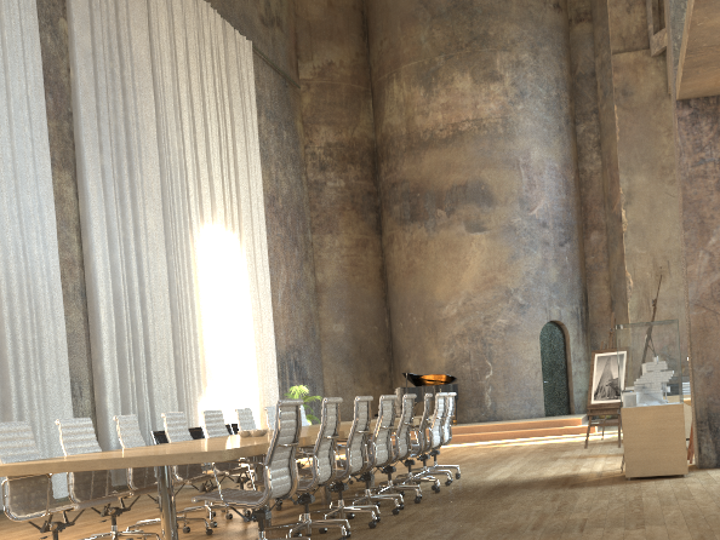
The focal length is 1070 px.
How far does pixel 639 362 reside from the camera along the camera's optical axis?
50.5 meters

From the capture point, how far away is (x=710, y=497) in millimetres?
8335

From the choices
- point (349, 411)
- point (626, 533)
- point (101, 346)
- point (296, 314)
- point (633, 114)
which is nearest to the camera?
point (626, 533)

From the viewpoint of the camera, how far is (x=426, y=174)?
2614cm

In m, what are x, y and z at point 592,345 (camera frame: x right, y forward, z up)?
(5.76, 26.49, -1.87)

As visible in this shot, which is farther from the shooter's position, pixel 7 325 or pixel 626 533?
pixel 7 325

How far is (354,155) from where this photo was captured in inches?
1086

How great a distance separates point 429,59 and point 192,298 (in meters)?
10.5

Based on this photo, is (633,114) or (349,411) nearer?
(633,114)

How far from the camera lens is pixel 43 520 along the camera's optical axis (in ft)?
36.4

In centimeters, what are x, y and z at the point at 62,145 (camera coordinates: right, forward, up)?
(-409, 1516, 167)

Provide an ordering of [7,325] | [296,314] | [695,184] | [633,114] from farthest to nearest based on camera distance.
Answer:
[296,314] > [633,114] > [7,325] > [695,184]

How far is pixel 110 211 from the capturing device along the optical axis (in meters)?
15.9

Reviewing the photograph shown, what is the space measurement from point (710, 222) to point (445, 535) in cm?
562

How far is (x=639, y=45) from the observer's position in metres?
18.7

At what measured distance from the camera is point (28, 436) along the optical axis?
276 inches

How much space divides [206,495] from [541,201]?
803 inches

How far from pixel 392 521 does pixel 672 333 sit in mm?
42029

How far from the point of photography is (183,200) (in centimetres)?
1863

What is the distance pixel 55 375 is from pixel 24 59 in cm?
403

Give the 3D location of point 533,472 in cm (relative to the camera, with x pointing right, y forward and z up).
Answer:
(205, 1234, -237)

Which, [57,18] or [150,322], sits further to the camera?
[150,322]

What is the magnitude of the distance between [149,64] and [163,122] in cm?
91
